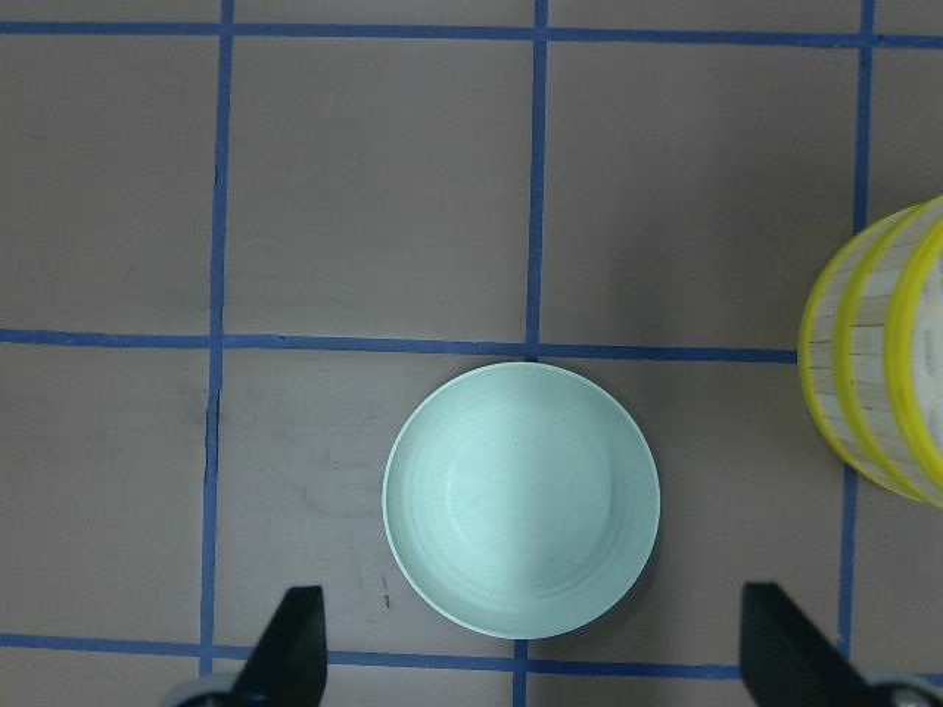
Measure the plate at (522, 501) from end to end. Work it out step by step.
Real span ≈ 20.0 cm
Edge pixels: (383, 500), (659, 500)
Apparent span = 659 - 383 = 276 px
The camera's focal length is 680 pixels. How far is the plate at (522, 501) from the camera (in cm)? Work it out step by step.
Depth = focal length * real span / apparent span = 680 * 20.0 / 276 = 49.3 cm
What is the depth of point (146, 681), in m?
0.53
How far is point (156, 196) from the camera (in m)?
0.53
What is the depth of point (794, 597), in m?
0.51
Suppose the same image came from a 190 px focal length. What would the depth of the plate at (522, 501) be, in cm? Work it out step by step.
Depth = focal length * real span / apparent span = 190 * 20.0 / 276 = 13.8 cm
